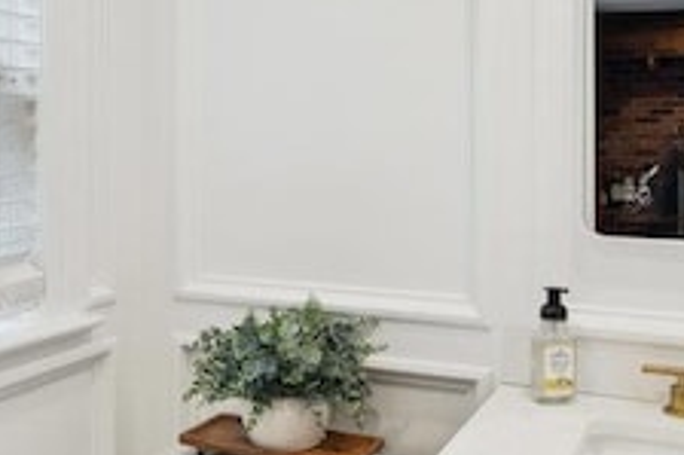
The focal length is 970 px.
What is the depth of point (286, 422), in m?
1.784
